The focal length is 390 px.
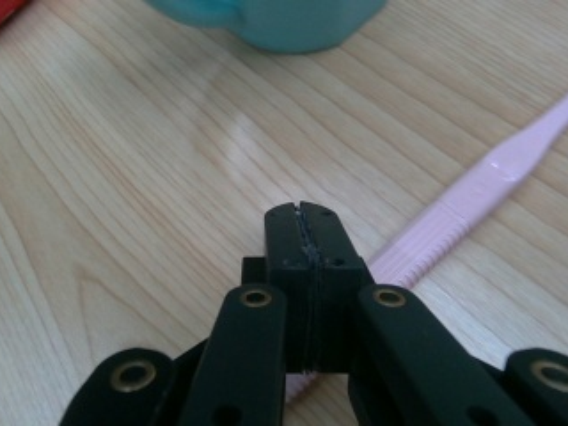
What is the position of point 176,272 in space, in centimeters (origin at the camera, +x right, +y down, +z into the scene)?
(-3.3, 1.8, 11.7)

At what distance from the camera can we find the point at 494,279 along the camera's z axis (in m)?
0.106

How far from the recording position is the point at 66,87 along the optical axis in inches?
6.14

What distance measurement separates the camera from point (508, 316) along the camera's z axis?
0.336 feet

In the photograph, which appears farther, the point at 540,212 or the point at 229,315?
the point at 540,212

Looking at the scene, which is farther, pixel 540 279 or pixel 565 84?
pixel 565 84

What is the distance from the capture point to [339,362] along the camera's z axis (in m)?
0.076

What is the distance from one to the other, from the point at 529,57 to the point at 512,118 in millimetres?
26

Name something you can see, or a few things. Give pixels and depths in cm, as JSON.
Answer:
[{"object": "mug", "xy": [270, 18], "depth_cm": 13.2}, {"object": "toothbrush handle", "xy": [457, 205], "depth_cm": 11.6}]

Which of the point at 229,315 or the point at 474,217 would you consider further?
the point at 474,217

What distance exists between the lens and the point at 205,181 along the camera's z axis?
12.9cm

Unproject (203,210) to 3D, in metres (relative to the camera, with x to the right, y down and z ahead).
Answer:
(-0.027, -0.001, 0.125)

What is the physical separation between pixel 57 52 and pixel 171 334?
5.46 inches

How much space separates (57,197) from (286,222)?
0.304 ft

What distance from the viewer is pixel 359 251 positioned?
114 millimetres

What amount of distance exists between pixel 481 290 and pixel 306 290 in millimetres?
58

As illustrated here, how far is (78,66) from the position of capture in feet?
0.526

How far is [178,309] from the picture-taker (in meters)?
0.113
